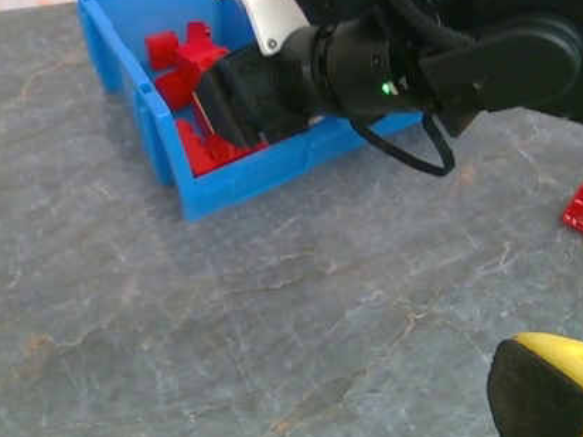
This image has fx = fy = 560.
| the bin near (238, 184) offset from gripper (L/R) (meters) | right 0.011 |
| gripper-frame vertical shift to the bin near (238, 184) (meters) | down 0.140 |
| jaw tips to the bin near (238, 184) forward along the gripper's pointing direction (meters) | 0.312 |
